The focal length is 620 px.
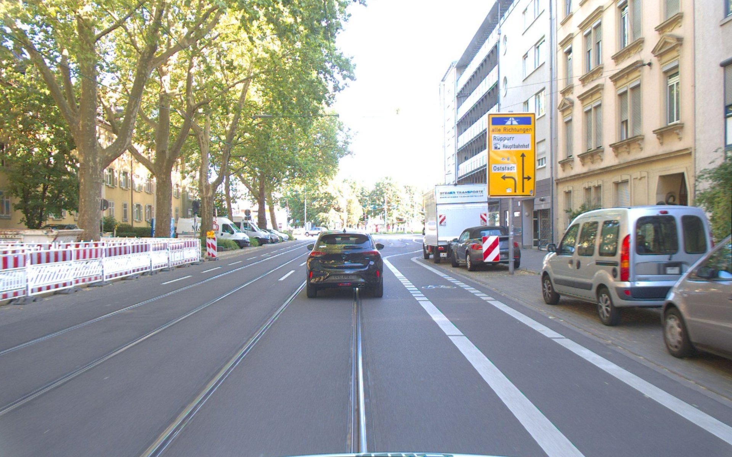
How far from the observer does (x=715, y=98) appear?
59.3ft

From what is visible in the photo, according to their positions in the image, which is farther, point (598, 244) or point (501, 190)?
point (501, 190)

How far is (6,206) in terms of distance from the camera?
3946cm

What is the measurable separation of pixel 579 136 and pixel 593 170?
272 cm

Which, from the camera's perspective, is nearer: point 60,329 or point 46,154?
point 60,329

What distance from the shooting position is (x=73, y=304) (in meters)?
13.2

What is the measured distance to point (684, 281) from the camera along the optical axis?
740 cm

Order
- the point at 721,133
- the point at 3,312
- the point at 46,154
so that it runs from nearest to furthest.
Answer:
1. the point at 3,312
2. the point at 721,133
3. the point at 46,154

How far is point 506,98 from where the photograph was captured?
4280 centimetres

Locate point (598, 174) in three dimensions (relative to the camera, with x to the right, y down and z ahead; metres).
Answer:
(9.92, -2.08, 26.90)

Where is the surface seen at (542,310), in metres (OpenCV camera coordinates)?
(3.16, 1.50, 11.40)

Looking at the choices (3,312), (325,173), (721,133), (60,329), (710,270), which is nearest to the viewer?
(710,270)

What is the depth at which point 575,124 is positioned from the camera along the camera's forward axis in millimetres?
29620

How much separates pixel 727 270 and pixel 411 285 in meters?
9.94

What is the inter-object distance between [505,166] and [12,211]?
34.7 metres

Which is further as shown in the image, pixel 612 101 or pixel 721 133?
pixel 612 101

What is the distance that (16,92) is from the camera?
120 feet

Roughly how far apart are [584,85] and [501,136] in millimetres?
11630

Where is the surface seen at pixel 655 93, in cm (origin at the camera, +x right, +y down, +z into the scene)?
(1003, -444, 2182)

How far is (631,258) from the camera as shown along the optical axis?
8.98 metres

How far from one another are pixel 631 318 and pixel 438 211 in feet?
53.6

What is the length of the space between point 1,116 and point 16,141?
174 cm

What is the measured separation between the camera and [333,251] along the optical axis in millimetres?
12881
